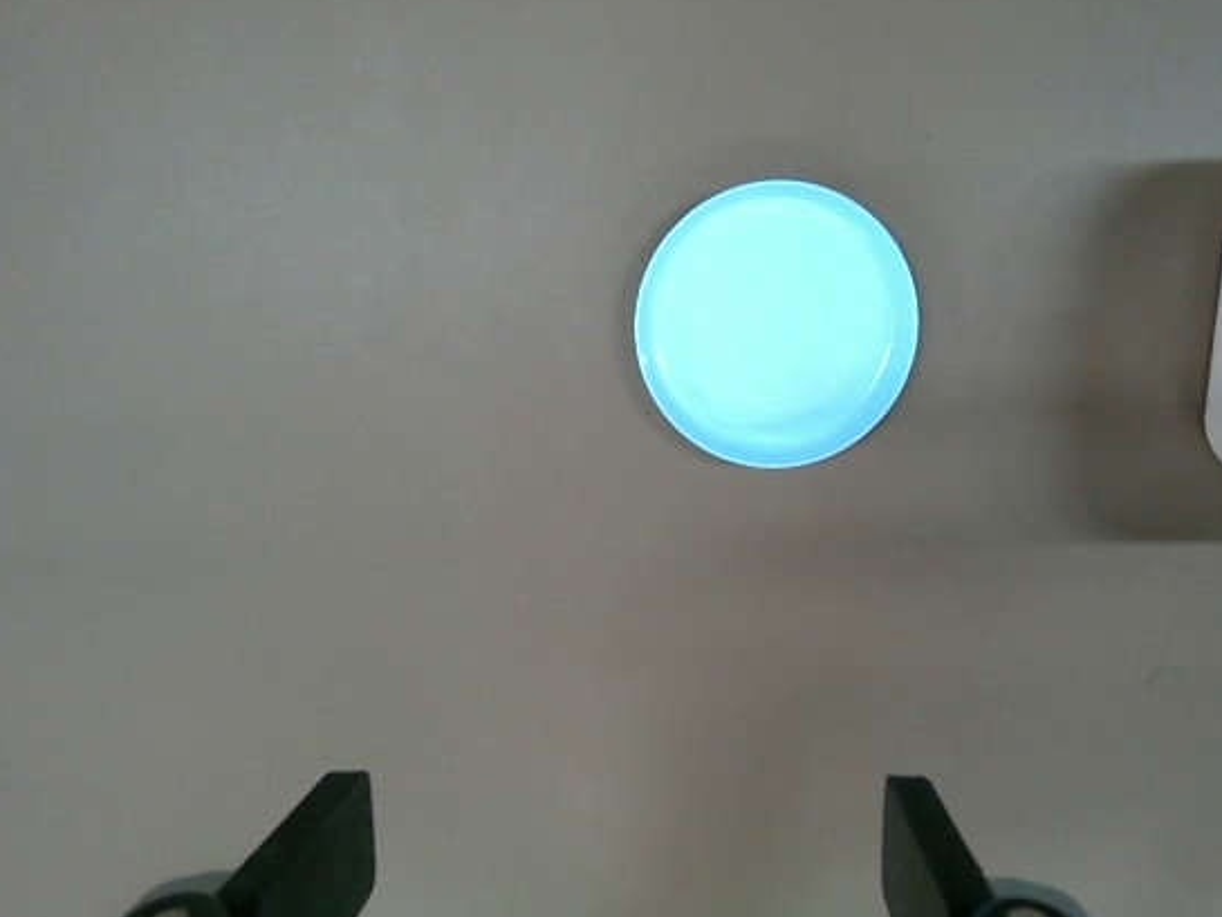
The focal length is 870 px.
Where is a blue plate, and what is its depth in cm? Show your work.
Position in the image: (776, 308)
Opposite edges: (776, 182), (776, 467)
Apparent size = 467 - 182 = 285 px
True size ~ 18.5 cm
Depth = focal length * true size / apparent size = 870 * 18.5 / 285 = 56.5 cm
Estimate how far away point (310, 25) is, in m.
0.546
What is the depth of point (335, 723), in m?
0.651
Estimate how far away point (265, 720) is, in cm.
65.1
